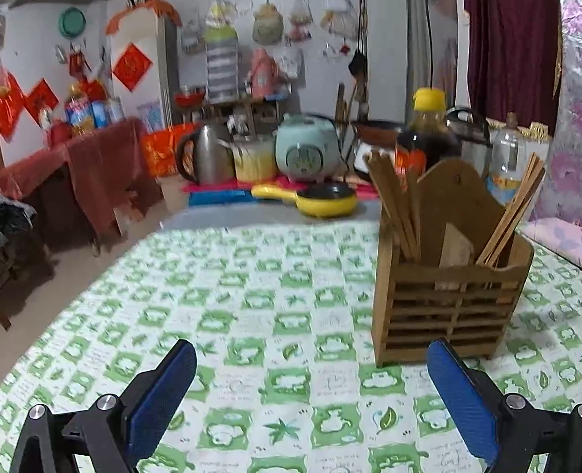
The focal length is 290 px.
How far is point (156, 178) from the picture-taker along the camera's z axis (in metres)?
1.92

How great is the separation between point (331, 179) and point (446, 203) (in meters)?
0.72

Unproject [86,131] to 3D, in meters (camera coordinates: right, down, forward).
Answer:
(-1.227, -0.655, 1.318)

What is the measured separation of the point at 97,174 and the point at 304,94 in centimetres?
168.8

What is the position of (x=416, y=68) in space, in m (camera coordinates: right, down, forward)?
(0.930, -1.328, 1.803)

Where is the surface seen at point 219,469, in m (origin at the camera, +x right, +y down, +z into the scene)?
(-0.061, 0.177, 0.163)

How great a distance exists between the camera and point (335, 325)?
0.32 meters

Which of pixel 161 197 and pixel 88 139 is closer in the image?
pixel 88 139

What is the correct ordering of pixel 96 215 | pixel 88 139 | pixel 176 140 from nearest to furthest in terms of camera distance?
pixel 88 139, pixel 96 215, pixel 176 140

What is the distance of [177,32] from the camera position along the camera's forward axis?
193.6 centimetres

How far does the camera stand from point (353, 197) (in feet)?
2.20

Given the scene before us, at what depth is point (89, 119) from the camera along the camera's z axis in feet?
4.35

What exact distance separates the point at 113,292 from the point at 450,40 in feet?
8.40

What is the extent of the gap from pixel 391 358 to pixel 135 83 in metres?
2.59

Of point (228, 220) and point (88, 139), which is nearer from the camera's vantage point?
point (228, 220)

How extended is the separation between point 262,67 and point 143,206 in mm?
1352

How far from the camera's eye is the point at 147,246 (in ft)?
1.89

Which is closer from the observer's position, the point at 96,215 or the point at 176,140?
the point at 96,215

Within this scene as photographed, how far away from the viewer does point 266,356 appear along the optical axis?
28.1cm

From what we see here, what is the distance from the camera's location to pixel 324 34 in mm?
1914

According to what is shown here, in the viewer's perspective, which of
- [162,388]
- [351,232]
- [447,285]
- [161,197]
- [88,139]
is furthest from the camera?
[161,197]

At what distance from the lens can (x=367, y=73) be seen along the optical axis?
1914 millimetres

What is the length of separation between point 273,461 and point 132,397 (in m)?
0.17
